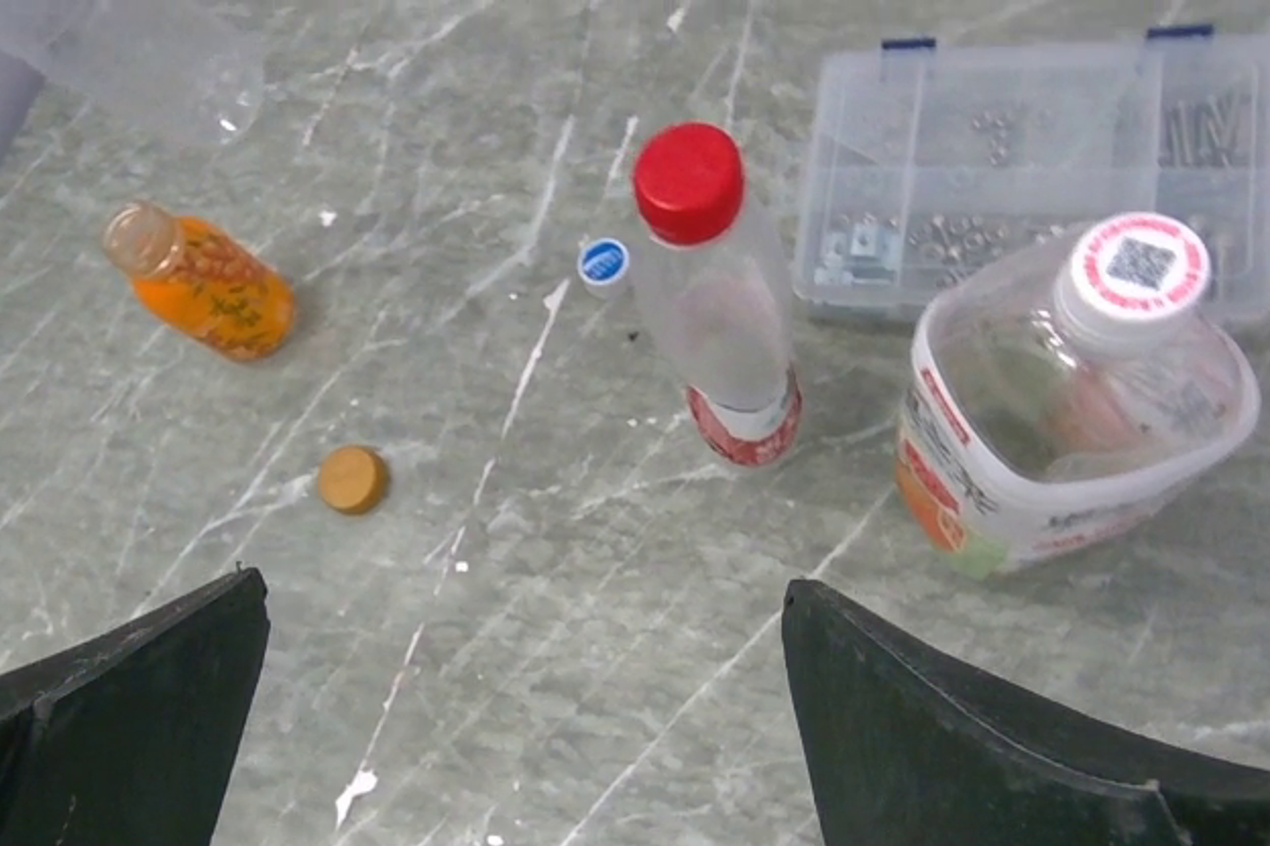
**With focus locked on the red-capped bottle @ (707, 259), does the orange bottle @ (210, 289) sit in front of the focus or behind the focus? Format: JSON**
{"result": "behind the focus"}

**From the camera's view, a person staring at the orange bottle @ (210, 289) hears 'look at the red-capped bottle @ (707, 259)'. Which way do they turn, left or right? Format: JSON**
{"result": "right"}

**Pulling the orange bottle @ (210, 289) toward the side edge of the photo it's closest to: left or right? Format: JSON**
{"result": "left"}

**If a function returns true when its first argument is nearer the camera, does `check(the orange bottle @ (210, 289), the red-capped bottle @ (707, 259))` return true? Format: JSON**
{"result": "no"}

